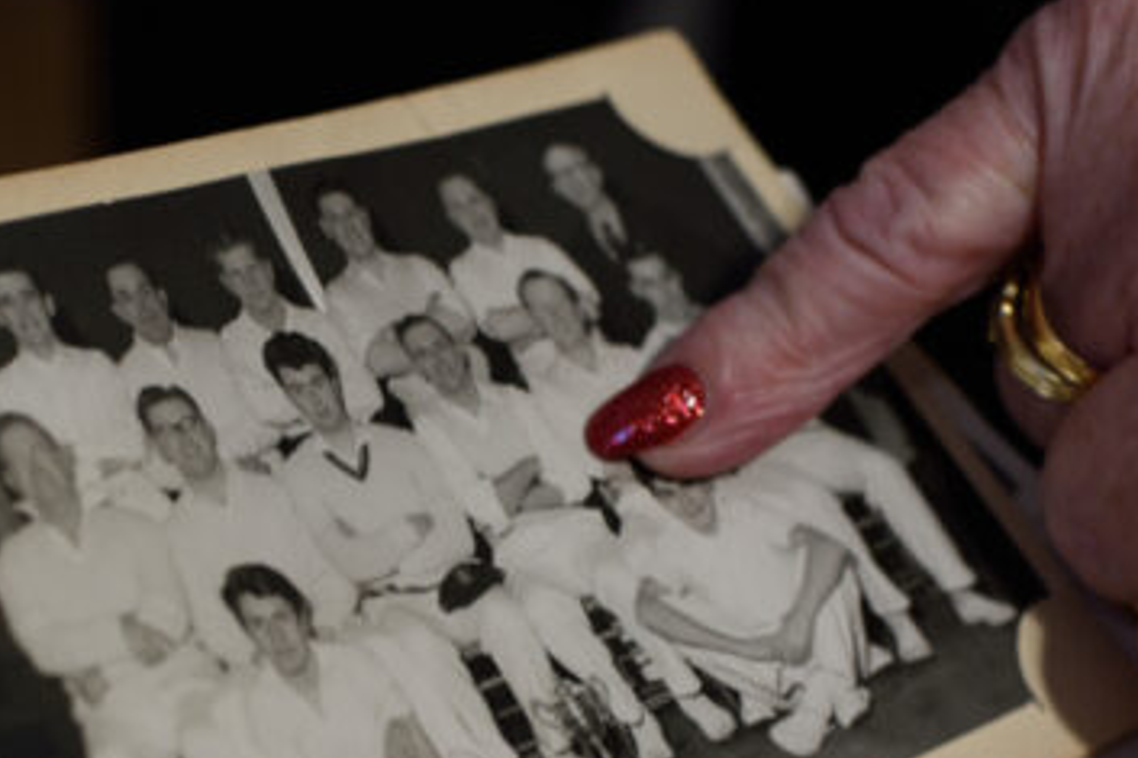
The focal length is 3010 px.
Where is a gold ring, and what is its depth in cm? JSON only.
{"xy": [1036, 340], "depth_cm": 38.4}
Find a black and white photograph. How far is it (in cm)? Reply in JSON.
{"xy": [375, 566], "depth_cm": 35.6}
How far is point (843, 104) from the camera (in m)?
0.50
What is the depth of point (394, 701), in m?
0.35
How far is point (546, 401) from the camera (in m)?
0.38
